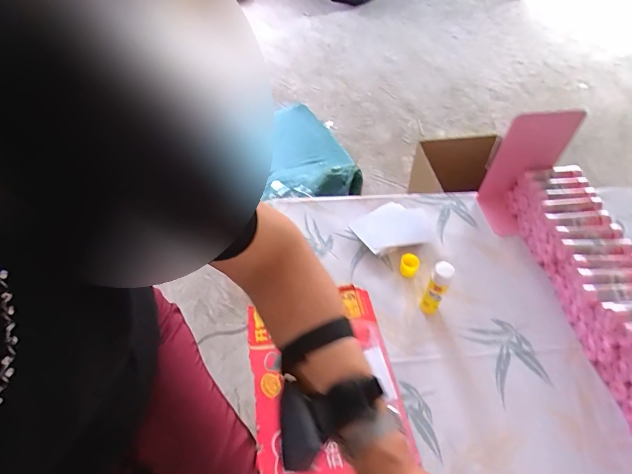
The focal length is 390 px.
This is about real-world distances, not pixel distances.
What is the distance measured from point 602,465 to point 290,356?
1.518ft

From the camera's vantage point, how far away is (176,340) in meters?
0.563

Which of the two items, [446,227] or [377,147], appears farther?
[377,147]

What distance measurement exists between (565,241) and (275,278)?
20.79 inches

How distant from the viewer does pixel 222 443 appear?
0.517 m

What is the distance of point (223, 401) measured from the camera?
541mm

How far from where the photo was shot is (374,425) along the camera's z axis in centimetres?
30.9

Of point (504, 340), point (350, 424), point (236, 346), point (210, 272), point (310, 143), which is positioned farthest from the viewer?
point (310, 143)

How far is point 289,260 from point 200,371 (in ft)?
0.890

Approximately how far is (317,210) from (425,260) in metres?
0.234

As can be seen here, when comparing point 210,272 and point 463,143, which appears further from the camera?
point 210,272

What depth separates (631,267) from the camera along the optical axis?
0.617m

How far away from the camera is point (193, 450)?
51.5cm

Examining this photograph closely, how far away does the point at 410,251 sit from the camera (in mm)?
718

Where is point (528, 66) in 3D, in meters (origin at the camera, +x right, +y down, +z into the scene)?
(1.188, -0.954, 2.179)

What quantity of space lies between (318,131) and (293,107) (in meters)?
0.201

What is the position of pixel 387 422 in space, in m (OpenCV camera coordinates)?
(0.057, 0.149, 0.314)

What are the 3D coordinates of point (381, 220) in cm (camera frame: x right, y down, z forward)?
(12.8, -3.2, 76.2)

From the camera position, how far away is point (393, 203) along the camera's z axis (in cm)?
78.4

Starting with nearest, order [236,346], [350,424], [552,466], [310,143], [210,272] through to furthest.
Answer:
[350,424], [552,466], [236,346], [210,272], [310,143]

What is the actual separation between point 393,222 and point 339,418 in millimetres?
494

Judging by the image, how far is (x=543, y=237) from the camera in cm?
69.1
